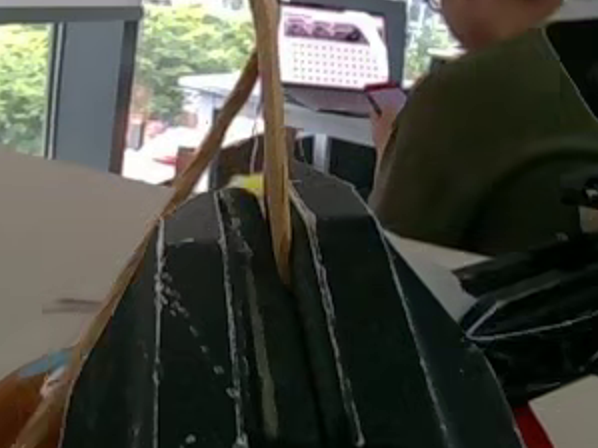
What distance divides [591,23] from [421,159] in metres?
0.703

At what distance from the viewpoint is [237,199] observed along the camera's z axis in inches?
3.26

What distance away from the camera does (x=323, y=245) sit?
0.072 meters

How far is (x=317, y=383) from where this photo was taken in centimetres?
6.2

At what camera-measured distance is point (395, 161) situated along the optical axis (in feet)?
3.063

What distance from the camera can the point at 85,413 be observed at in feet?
0.203

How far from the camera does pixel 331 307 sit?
0.066 meters

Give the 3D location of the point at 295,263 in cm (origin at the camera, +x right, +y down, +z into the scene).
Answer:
(-0.1, 0.3, 7.1)

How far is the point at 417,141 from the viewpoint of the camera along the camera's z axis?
915mm

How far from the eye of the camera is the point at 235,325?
0.066 metres

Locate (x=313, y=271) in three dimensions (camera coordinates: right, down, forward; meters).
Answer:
(0.001, 0.004, 0.070)

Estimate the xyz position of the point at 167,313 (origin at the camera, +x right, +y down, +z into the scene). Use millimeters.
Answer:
(-11, 7, 66)

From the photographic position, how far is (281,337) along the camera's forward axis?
0.217ft
